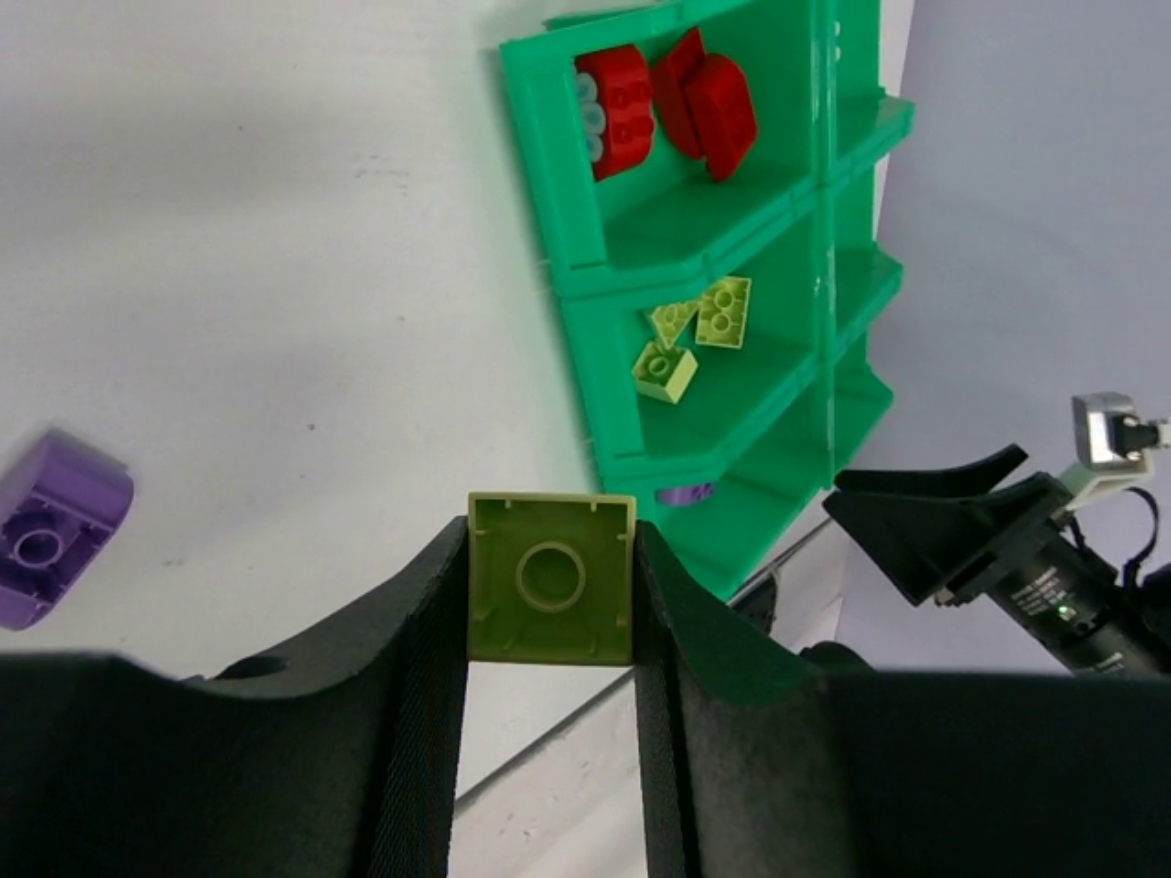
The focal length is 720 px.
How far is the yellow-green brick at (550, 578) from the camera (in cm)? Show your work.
Real size ~ 3.1 cm
Endpoints: (548, 665), (552, 495)
Size in the image = sqrt((552 - 548)**2 + (665 - 495)**2) = 170 px
Depth = focal length * real size / size in the image = 720 * 3.1 / 170 = 13.1 cm
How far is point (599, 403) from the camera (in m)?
0.406
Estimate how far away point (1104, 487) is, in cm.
39.1
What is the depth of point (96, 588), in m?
0.266
